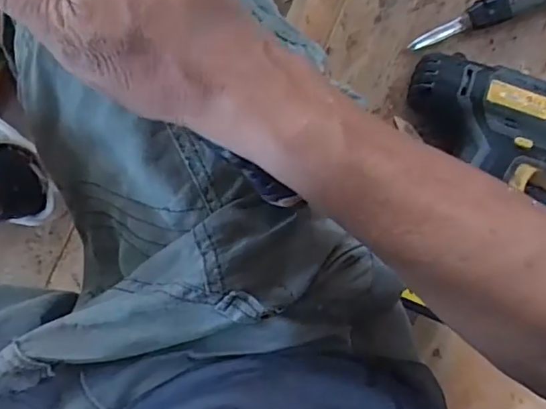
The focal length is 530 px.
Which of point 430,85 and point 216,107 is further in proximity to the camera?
point 430,85

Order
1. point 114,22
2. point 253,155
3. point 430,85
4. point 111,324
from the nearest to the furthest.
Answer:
point 114,22 < point 253,155 < point 111,324 < point 430,85

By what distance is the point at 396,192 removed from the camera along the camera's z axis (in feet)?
0.708

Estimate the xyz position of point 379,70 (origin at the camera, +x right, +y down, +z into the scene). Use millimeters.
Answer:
(89, -113, 443)

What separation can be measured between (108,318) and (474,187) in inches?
8.19

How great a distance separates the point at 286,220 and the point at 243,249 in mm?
30

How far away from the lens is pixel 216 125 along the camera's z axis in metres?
0.208

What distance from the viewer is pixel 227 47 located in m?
0.203

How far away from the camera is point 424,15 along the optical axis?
438 millimetres

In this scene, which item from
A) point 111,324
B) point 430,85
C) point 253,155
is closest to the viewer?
point 253,155

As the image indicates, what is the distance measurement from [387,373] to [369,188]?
160mm

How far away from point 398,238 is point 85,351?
18.9 cm

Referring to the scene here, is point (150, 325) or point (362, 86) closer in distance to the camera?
point (150, 325)

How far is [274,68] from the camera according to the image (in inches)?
8.28

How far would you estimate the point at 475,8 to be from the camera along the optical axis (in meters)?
0.429

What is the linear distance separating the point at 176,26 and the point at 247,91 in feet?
0.113

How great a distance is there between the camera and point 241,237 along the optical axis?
301 millimetres

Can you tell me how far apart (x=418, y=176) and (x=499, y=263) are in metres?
0.049

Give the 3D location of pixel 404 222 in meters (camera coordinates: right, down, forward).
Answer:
(0.055, 0.007, 0.220)

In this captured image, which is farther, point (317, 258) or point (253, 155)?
point (317, 258)

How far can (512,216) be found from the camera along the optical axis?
22.3 centimetres

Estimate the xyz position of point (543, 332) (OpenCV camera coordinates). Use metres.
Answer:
(0.117, 0.055, 0.227)

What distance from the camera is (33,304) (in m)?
0.373
